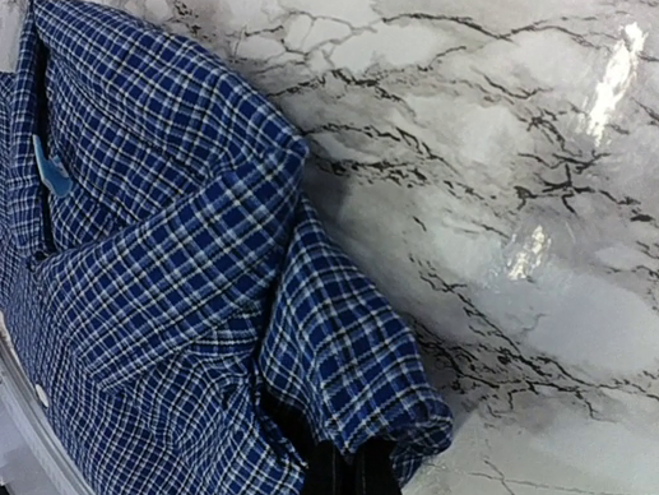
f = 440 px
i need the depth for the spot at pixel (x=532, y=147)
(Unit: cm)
About 10.0 cm

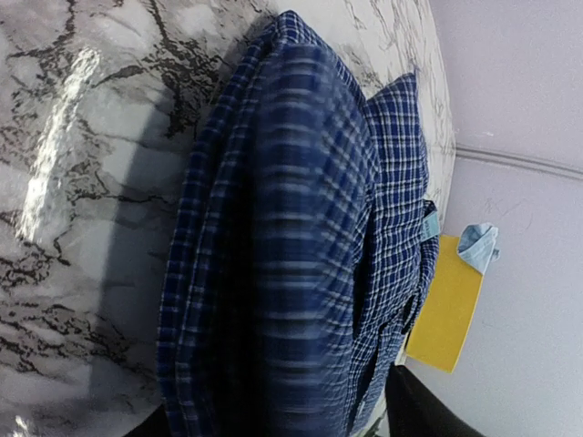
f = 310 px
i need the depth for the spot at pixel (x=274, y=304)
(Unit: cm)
About 6.1 cm

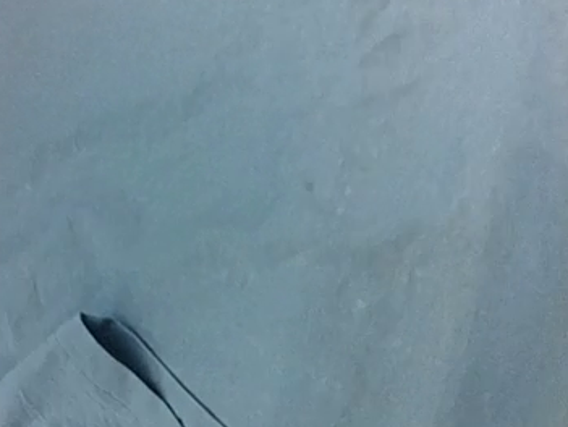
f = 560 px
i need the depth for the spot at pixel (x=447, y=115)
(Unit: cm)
About 18.2 cm

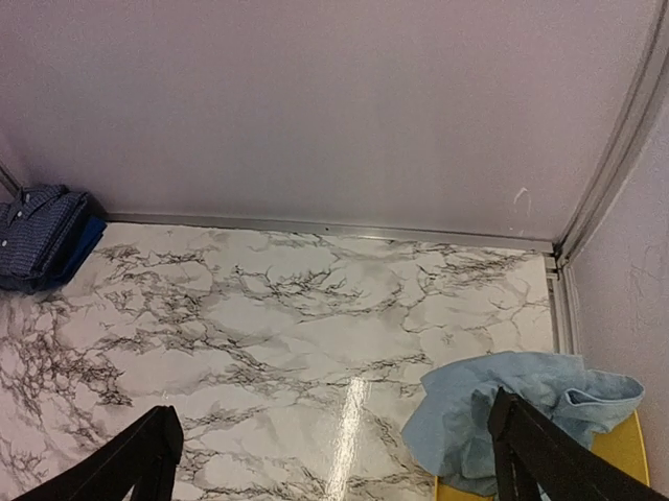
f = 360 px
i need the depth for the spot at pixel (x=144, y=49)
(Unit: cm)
About 36.2 cm

